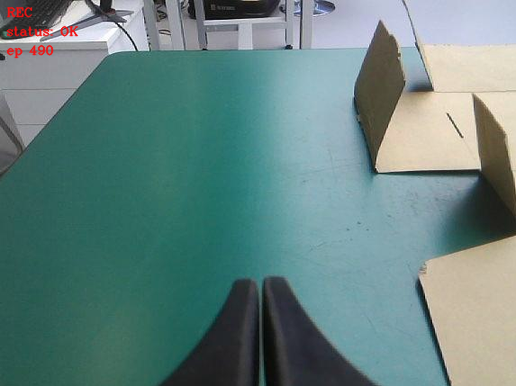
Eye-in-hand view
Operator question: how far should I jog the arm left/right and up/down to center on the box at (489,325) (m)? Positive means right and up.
(0.160, -0.122)
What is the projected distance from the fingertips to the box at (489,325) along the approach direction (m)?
0.154
